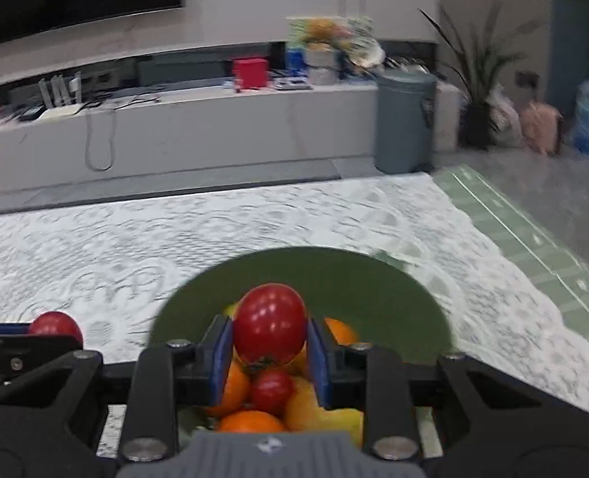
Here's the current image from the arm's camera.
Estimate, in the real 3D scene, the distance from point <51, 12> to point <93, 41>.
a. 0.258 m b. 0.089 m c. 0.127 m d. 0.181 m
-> a
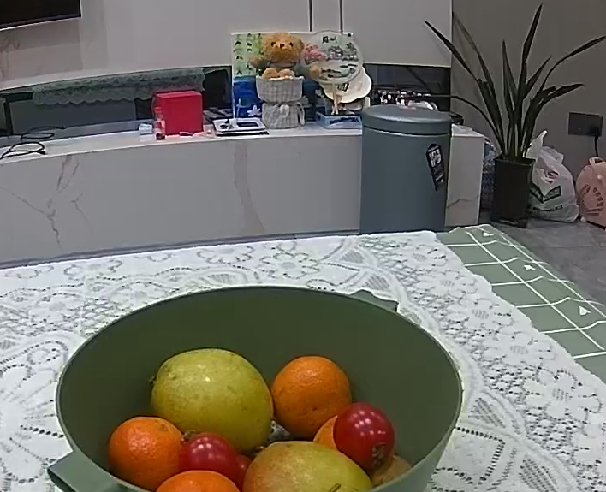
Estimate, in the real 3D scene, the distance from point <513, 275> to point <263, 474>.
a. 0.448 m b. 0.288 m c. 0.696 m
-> a
